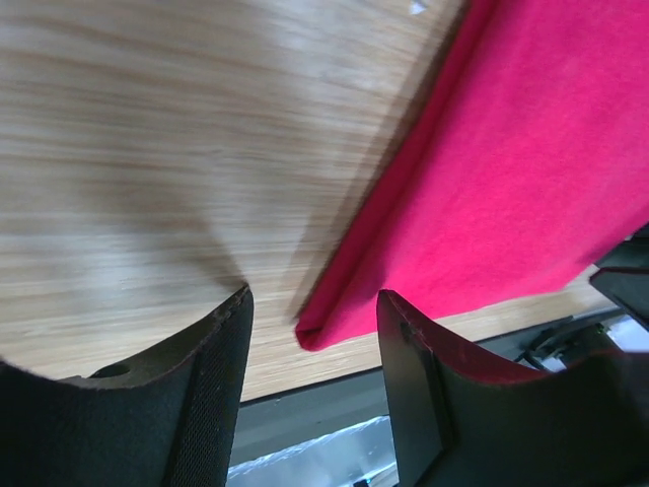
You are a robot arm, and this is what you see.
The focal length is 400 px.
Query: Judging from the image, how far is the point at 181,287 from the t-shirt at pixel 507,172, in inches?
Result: Straight line: 4.7 inches.
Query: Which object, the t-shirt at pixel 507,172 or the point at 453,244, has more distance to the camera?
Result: That's the point at 453,244.
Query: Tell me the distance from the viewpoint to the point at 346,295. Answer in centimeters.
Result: It's about 15.5 centimeters away.
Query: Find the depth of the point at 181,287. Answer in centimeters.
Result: Its depth is about 13.0 centimeters.
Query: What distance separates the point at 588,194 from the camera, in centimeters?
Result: Around 17.7 centimeters.
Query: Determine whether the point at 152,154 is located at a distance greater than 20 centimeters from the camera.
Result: Nope.
